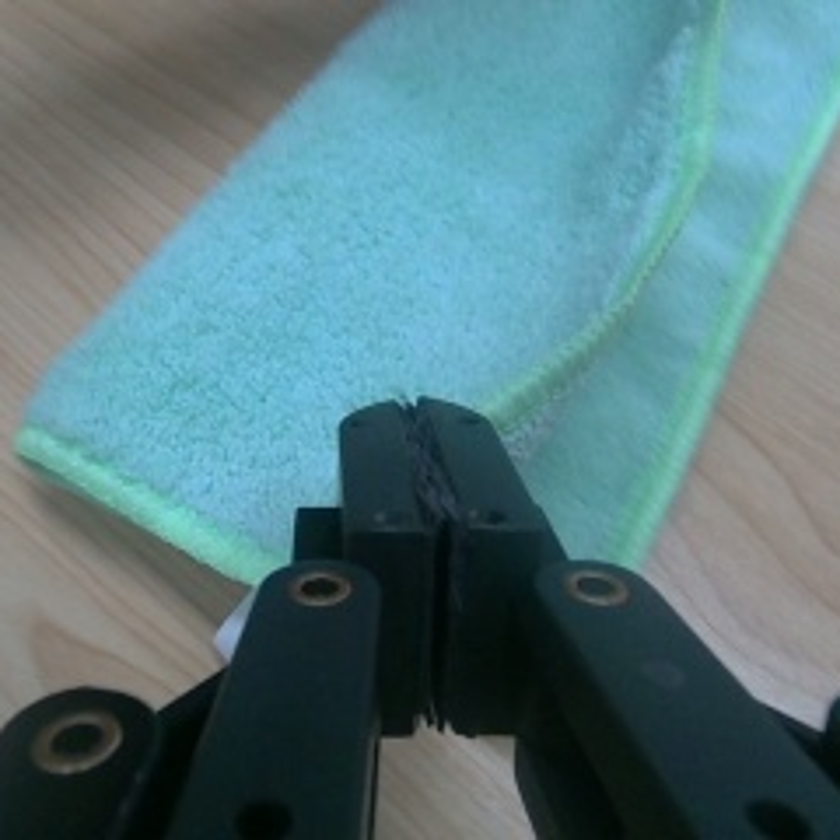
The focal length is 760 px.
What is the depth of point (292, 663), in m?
0.061
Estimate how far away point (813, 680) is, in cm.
13.6
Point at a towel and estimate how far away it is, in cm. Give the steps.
Location: (484, 236)
Endpoints: (245, 150), (725, 363)
Size in the image = sqrt((725 - 245)^2 + (363 - 150)^2) = 525 px
Real size ≈ 14.2 cm
Distance = focal length * real size / size in the image = 760 * 14.2 / 525 = 20.6 cm
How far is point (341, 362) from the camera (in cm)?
18.1
